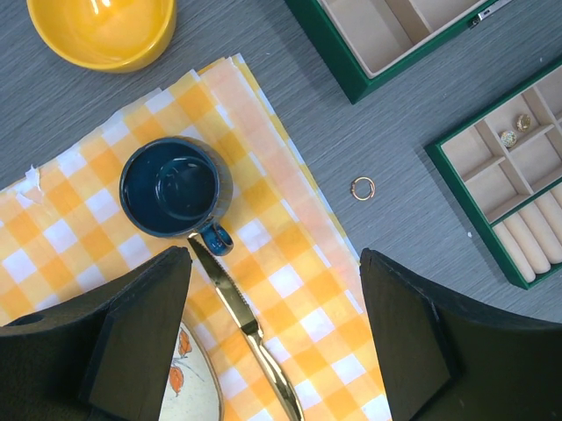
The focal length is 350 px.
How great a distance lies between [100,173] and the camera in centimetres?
31.7

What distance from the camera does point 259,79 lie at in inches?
12.45

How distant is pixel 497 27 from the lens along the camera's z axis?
0.313 m

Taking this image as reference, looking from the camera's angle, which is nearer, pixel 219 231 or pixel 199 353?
pixel 219 231

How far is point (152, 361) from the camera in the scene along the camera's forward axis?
0.104 m

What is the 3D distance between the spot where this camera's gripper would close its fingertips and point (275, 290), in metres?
0.182

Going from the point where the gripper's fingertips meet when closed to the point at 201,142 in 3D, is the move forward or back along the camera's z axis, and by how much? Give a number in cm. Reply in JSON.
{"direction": "forward", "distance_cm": 13.3}

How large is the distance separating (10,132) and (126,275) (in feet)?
1.025

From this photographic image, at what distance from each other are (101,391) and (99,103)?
1.017 ft

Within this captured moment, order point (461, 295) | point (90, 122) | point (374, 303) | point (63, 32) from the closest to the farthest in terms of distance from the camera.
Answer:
1. point (461, 295)
2. point (374, 303)
3. point (63, 32)
4. point (90, 122)

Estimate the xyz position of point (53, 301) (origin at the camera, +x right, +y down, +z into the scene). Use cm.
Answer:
(-21.8, 8.5, 32.5)

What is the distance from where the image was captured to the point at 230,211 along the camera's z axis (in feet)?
1.043

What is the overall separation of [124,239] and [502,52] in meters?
0.391

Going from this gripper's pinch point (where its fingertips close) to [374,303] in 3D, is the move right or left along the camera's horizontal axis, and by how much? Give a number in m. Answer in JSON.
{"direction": "right", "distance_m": 0.037}

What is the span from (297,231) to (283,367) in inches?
5.21

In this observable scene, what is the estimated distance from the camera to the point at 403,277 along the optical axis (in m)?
0.105

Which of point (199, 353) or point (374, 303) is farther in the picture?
point (199, 353)

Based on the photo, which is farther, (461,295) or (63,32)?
(63,32)

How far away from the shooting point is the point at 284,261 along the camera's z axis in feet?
1.051

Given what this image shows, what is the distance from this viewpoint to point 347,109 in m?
0.318

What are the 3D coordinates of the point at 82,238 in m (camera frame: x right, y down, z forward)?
(-0.187, 0.024, 0.321)

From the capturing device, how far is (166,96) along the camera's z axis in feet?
1.023

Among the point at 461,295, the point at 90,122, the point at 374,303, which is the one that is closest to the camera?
the point at 461,295

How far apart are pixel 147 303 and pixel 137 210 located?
0.624ft

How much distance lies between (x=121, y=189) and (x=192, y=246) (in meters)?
0.090

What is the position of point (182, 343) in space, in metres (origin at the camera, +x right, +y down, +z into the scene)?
(-0.092, 0.121, 0.316)

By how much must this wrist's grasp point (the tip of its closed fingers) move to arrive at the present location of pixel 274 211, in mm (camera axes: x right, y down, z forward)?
(-3, -19, 168)
